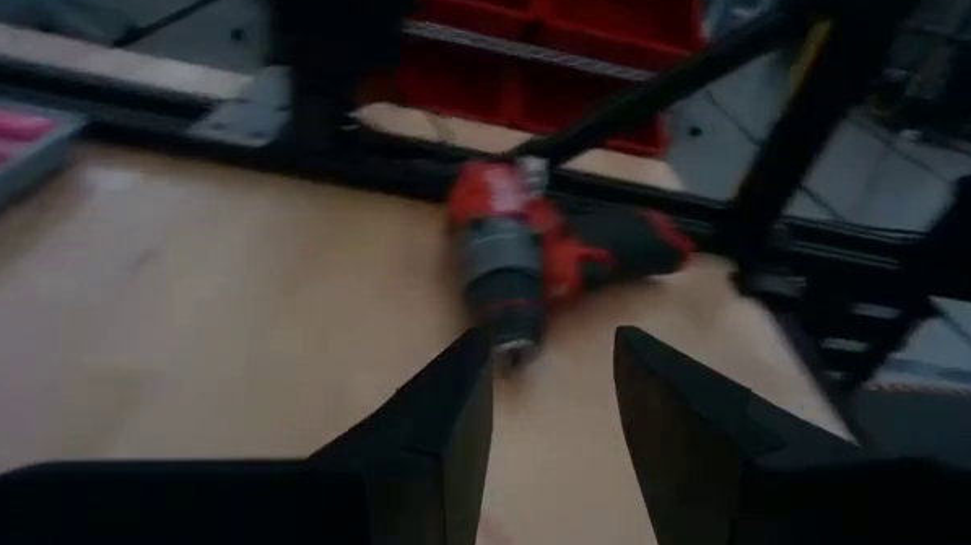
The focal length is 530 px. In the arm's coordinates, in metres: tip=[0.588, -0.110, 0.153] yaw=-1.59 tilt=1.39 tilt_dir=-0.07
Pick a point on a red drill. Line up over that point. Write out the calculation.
Red drill: pixel (529, 256)
Spot straight below the gripper: below the picture
Gap right in the picture ≈ 0.022 m
Gap up in the picture ≈ 0.176 m
Picture right, in the arm's axes = (cos(yaw), sin(yaw)) = (cos(-1.59), sin(-1.59)) = (-0.019, -1.000)
Picture up, in the arm's axes = (-sin(yaw), cos(yaw)) = (1.000, -0.019)
Move = gap right × picture right + gap up × picture up = 0.022 × (-0.019, -1.000) + 0.176 × (1.000, -0.019) = (0.176, -0.025) m
New position = tip + move = (0.588, -0.110) + (0.176, -0.025) = (0.764, -0.135) m
Length of the move = √(0.176² + (-0.025)²) = 0.178 m
Already lined up (within 0.02 m)? 0.178 ≥ 0.02, so no
